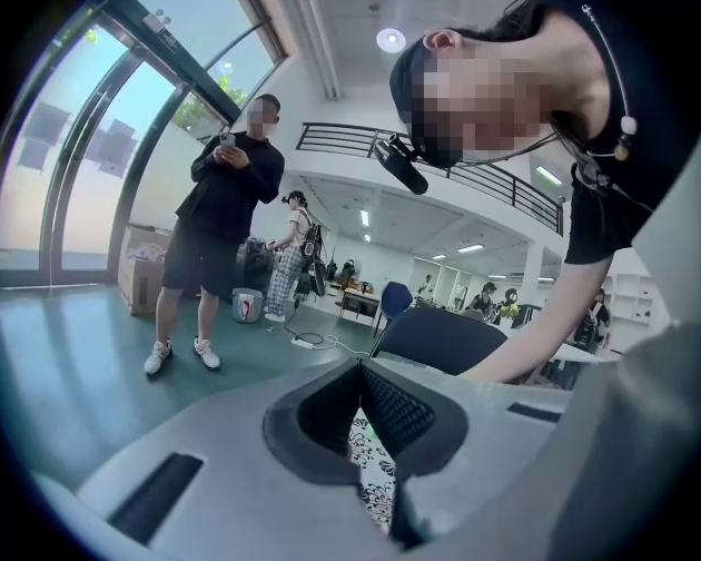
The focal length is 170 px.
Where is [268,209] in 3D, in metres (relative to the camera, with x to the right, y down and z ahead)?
(-1.522, -1.308, 2.805)

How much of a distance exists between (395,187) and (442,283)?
3.833 metres

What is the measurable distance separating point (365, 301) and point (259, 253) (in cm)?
167.0

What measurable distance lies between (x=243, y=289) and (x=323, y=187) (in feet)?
10.247

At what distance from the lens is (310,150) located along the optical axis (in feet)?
8.613

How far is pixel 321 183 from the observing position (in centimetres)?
349.3

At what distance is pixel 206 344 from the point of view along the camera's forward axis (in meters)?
0.857

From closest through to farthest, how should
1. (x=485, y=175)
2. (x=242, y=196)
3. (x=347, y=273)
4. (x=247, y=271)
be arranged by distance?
(x=242, y=196)
(x=247, y=271)
(x=485, y=175)
(x=347, y=273)

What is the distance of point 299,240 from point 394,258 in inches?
160.51

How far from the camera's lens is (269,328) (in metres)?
1.650

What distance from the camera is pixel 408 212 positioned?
3.590 meters

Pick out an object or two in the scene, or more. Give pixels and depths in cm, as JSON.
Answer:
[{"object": "person", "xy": [214, 239], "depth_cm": 71.9}]

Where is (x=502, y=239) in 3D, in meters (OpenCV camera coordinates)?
(3.515, -0.936, 3.015)

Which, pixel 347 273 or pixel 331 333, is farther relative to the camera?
pixel 347 273

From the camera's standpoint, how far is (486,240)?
3.394m

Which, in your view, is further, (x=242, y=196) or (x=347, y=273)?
(x=347, y=273)

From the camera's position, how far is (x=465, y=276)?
15.993 ft

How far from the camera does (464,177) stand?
2382mm
